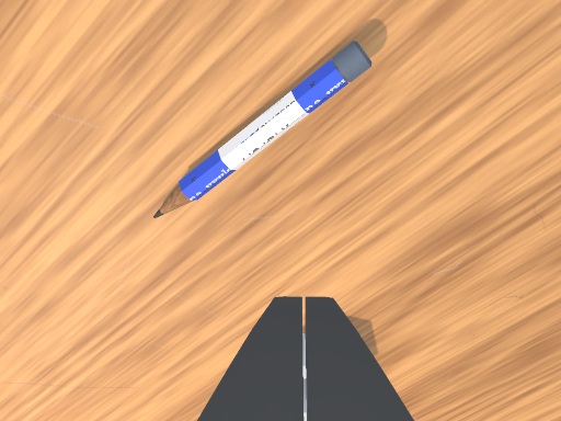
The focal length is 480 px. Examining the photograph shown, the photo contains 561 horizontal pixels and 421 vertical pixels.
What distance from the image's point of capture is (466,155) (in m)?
0.18

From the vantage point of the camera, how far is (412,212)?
19.8cm

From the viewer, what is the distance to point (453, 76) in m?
0.17

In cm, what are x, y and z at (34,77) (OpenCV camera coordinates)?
(-8.8, -4.8, 17.1)

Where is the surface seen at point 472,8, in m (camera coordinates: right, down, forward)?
(0.064, -0.067, 0.158)

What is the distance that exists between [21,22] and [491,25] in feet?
0.52

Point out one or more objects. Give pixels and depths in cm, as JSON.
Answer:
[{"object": "pencil", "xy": [270, 125], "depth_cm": 16.9}]

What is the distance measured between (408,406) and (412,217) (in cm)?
12.1

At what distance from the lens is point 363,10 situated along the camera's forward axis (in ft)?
0.52

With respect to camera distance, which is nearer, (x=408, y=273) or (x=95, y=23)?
(x=95, y=23)

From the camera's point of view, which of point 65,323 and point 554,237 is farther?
point 65,323

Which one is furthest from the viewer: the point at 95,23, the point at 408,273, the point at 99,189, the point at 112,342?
the point at 112,342

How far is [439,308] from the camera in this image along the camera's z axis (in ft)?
0.74

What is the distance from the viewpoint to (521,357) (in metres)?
0.24

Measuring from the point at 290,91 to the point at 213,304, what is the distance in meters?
0.11

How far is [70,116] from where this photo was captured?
0.18 metres

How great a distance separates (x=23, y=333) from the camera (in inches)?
9.28

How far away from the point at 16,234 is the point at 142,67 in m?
0.10
